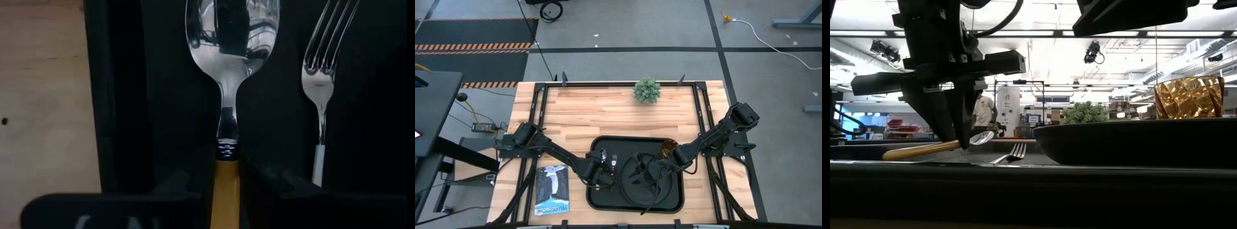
The fork located at (322, 79): more than 50 millimetres from the lens or not? Answer yes or no. yes
The spot at (203, 173): more than 100 millimetres from the lens or not? Answer yes or no. no
The spot at (282, 12): more than 80 millimetres from the lens or not? Answer yes or no. yes
The spot at (324, 33): more than 200 millimetres from the lens or not? Answer yes or no. no
The spot at (247, 222): more than 79 millimetres from the lens or not? Answer yes or no. yes
The spot at (256, 188): more than 30 millimetres from the lens or not? Answer yes or no. yes
